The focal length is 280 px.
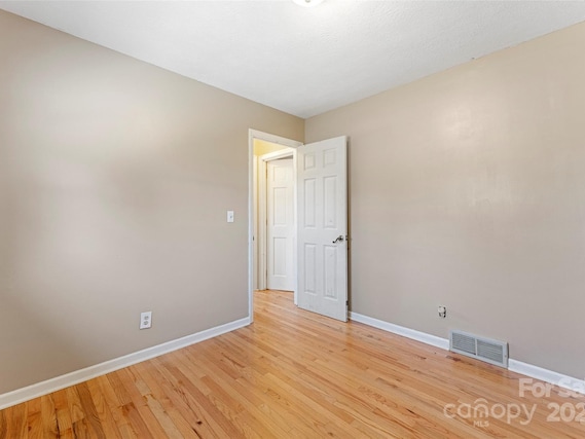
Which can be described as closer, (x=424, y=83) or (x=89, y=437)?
(x=89, y=437)

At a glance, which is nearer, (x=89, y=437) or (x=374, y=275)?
(x=89, y=437)

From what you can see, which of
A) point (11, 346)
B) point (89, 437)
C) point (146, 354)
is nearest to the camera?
point (89, 437)

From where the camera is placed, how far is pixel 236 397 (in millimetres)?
1785

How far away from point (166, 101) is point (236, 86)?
2.24ft

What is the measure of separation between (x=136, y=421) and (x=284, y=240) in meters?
2.96

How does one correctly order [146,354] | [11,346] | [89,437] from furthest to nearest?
[146,354], [11,346], [89,437]

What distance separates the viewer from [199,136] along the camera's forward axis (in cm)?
262

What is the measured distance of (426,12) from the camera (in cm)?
171

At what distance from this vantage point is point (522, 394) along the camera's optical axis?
70.0 inches

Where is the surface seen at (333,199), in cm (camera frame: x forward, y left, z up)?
(313, -47, 22)

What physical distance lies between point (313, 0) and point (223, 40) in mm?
732

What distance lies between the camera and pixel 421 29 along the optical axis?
187 centimetres

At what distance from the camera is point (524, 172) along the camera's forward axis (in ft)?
6.58

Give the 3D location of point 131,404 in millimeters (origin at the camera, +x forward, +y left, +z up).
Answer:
(1734, 995, -1142)

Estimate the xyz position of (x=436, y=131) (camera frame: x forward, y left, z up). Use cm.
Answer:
(246, -128, 79)

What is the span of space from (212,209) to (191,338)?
3.94ft

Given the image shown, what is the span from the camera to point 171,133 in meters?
2.43

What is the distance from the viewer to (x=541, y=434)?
1.45m

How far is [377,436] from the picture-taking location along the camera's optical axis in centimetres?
145

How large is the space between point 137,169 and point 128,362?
4.97ft

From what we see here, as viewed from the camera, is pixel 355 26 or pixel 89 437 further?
pixel 355 26

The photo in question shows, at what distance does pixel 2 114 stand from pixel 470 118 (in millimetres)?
3275
